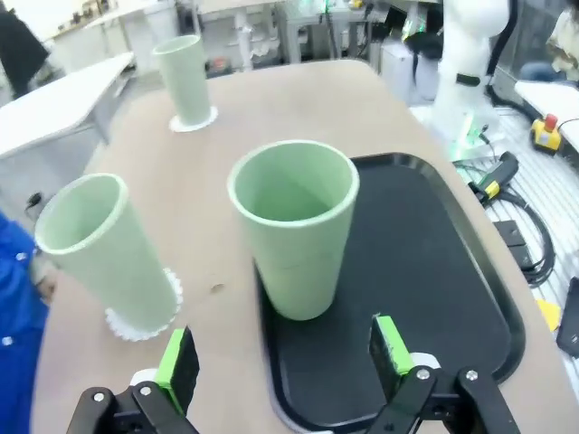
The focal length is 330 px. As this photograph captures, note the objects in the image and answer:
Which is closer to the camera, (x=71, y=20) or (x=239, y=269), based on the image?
(x=239, y=269)

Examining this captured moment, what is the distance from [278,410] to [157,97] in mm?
720

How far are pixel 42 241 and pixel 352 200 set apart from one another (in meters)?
0.232

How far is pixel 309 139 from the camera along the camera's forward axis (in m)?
0.522

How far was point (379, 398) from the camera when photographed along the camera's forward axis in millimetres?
254

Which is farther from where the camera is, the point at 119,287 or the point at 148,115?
the point at 148,115

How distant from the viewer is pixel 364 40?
6.745 feet

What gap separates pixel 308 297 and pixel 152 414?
0.658 ft

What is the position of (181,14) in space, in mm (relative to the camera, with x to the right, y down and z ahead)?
(-1402, -2715, 3557)

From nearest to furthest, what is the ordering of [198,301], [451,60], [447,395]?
[447,395], [198,301], [451,60]

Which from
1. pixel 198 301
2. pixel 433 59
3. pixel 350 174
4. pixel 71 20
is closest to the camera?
pixel 350 174

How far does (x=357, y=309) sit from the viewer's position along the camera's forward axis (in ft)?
1.043

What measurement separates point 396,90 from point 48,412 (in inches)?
83.39

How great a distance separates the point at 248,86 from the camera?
681 mm

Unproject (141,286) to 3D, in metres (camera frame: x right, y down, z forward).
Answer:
(-0.129, 0.058, 0.265)

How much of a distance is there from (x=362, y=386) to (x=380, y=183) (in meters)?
0.271

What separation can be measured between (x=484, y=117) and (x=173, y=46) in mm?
687

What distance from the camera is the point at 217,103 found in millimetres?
639

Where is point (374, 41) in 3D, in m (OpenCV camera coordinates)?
(0.590, -1.228, 1.964)

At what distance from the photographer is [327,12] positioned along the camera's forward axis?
5.388ft

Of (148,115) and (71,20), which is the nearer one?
(148,115)

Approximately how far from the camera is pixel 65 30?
2.759m

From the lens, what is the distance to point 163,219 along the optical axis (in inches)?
16.92
